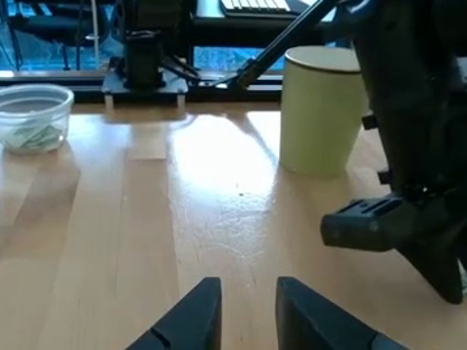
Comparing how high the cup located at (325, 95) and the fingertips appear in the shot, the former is higher.
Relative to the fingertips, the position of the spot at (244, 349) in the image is lower.
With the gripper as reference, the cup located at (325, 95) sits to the right.
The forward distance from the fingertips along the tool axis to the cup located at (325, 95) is 33 cm.
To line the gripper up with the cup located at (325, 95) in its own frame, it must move 3 cm up.
